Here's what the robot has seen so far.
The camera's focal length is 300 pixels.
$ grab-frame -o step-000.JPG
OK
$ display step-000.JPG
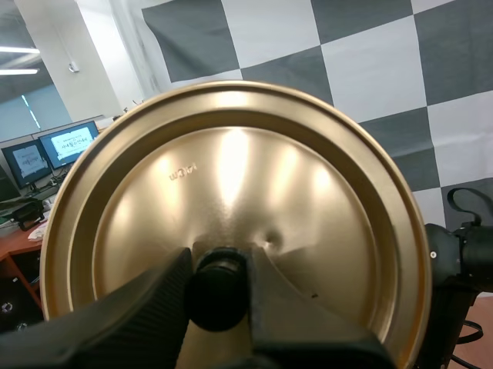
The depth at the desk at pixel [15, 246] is 1.88 metres.
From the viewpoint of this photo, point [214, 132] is 0.15 metres away.
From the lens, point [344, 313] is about 0.14 metres away.
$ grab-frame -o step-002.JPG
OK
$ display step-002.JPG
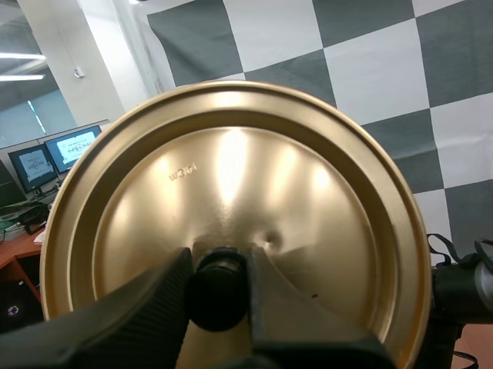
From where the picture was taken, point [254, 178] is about 0.15 metres away.
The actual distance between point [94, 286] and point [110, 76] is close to 4.09 metres.
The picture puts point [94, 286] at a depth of 0.15 metres.
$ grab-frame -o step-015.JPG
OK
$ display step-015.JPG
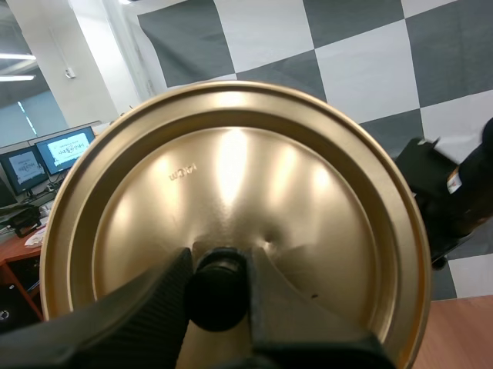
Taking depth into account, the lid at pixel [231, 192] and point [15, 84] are 5.18 metres apart.
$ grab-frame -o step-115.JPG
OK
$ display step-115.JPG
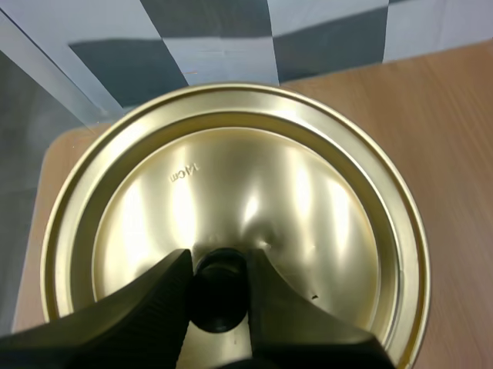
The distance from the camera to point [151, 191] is 0.15 metres.
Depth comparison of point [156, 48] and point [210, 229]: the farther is point [156, 48].
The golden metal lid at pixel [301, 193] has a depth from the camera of 0.15 metres.
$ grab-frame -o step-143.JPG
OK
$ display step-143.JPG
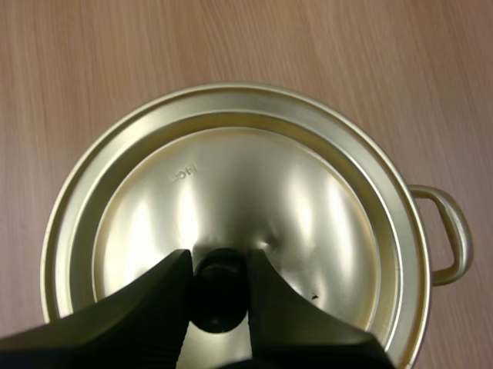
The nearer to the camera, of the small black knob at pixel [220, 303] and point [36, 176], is the small black knob at pixel [220, 303].
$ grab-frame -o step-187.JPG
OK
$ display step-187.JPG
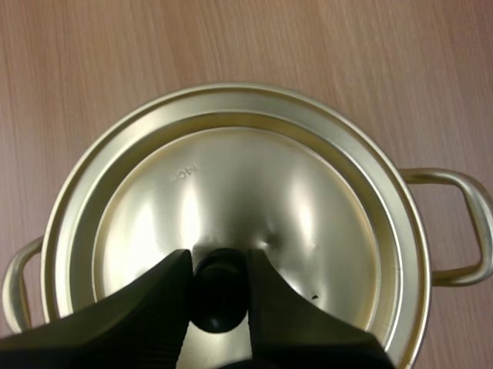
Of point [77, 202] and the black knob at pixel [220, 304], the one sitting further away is point [77, 202].
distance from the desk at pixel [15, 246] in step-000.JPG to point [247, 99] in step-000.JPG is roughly 2.33 metres
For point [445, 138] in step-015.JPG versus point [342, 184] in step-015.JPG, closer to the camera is point [342, 184] in step-015.JPG.
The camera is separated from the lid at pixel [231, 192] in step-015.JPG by 0.14 metres.
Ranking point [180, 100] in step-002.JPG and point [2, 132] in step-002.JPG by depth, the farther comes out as point [2, 132] in step-002.JPG.
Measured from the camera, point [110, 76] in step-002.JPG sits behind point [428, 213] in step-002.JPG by 3.05 metres.
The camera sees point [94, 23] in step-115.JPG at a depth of 0.41 metres.
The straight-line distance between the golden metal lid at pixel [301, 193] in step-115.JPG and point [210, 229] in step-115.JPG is 0.05 metres.
